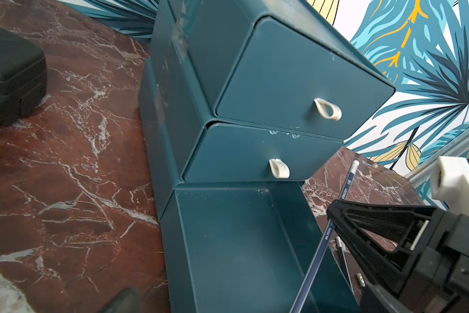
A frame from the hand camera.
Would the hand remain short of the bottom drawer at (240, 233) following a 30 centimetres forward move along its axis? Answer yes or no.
No.
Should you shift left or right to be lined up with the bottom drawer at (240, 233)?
Pretty sure it's left.
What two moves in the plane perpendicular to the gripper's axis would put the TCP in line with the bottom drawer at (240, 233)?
The gripper should go 1.3 centimetres left and 12.6 centimetres down.
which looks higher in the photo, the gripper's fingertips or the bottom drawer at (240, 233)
The bottom drawer at (240, 233) is higher in the photo.
